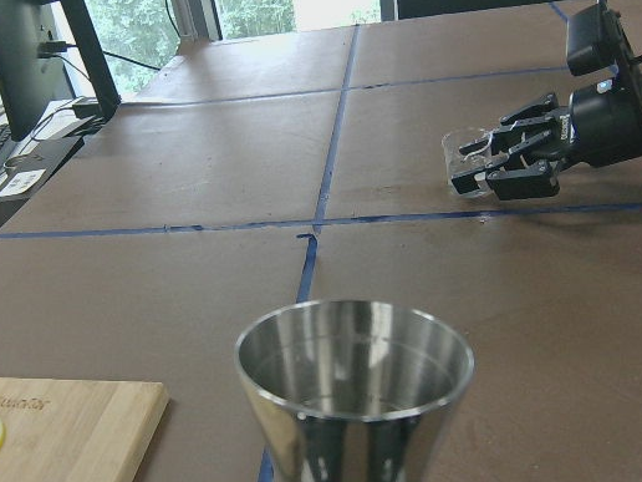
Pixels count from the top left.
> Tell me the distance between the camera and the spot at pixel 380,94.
From where the picture was taken, the spot at pixel 380,94 is about 35.7 in away.
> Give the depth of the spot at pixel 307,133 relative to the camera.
The distance from the camera to the spot at pixel 307,133 comes out to 32.1 in.
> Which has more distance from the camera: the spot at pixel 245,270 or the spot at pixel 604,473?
As for the spot at pixel 604,473 and the spot at pixel 245,270, the farther away is the spot at pixel 245,270.
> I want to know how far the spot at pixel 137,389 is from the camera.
From the viewpoint of this photo, the spot at pixel 137,389 is 16.7 in away.
